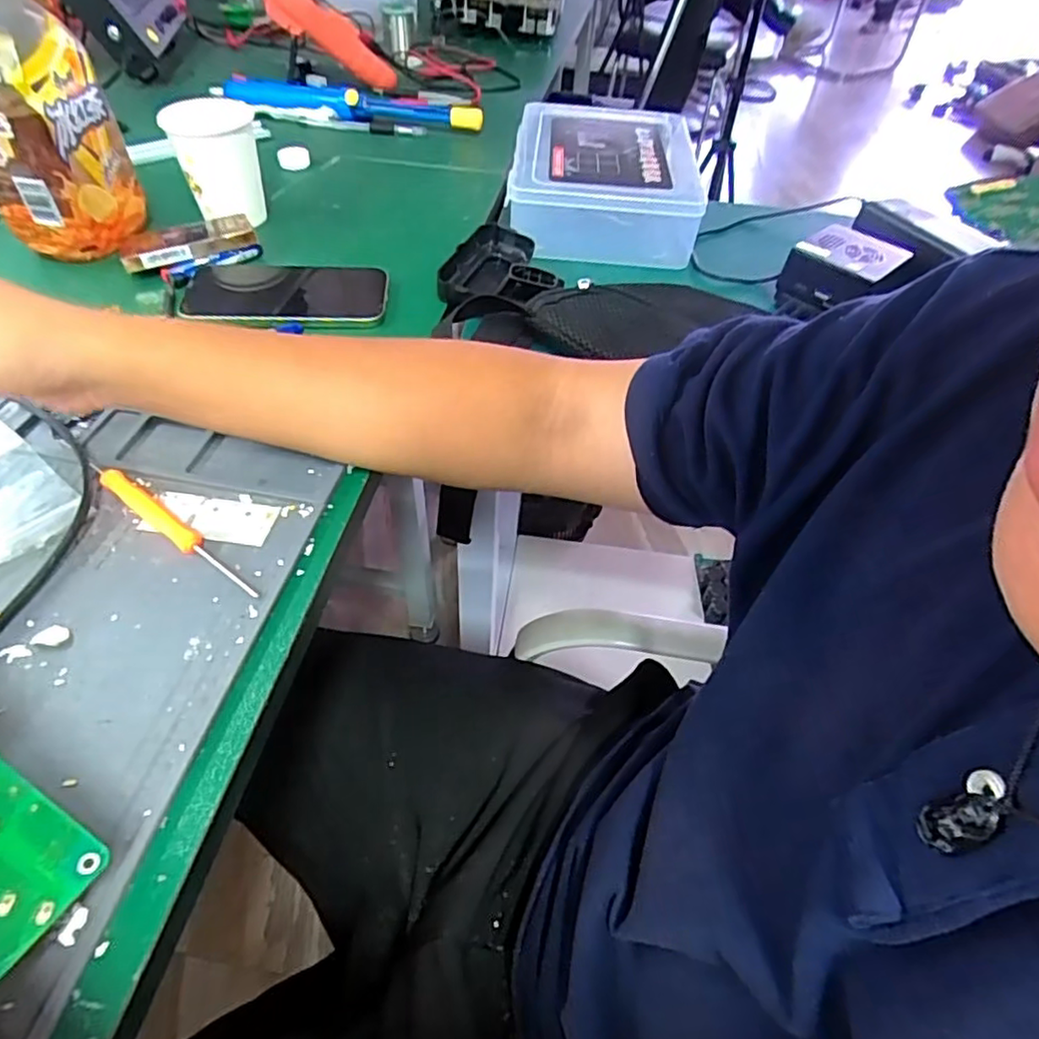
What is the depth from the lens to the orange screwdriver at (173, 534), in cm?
33.6
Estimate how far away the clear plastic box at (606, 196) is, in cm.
60.8
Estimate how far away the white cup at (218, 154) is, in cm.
53.0
